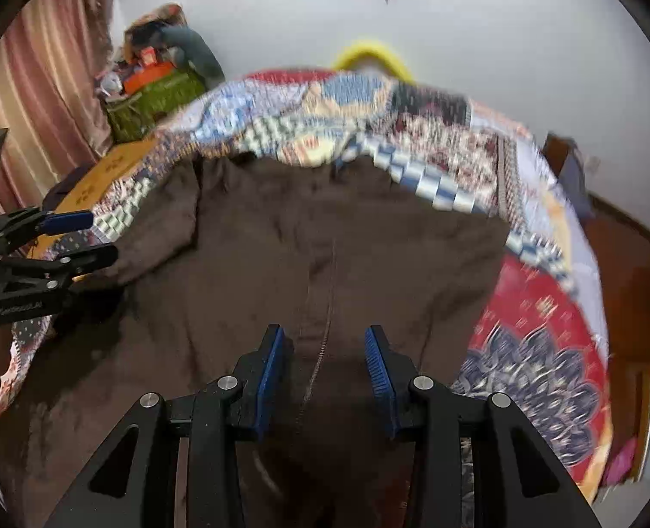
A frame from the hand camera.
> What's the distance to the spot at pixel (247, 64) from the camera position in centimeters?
about 111.6 centimetres
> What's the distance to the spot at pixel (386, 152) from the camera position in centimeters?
about 21.1 centimetres
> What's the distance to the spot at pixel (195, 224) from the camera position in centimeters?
about 18.7 centimetres
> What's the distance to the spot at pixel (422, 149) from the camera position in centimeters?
about 33.9 centimetres
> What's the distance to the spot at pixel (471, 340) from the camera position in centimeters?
about 12.5 centimetres
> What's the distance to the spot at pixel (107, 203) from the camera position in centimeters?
about 37.6 centimetres
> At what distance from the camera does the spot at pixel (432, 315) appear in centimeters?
about 12.7 centimetres
